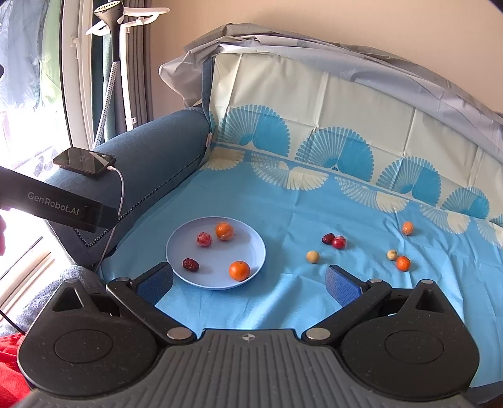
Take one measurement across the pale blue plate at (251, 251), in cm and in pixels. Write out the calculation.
Actual size ~ 20.1 cm
Opposite edges: (165, 253), (265, 253)
Apparent size = 265 - 165 = 100 px
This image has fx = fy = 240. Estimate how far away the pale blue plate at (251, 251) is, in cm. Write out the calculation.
Distance from the camera = focal length * actual size / apparent size = 240 * 20.1 / 100 = 48.2 cm
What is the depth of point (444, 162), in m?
0.620
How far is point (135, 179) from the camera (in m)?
0.506
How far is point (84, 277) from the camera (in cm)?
34.3
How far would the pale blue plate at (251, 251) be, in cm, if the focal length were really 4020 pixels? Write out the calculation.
Distance from the camera = focal length * actual size / apparent size = 4020 * 20.1 / 100 = 808.0 cm
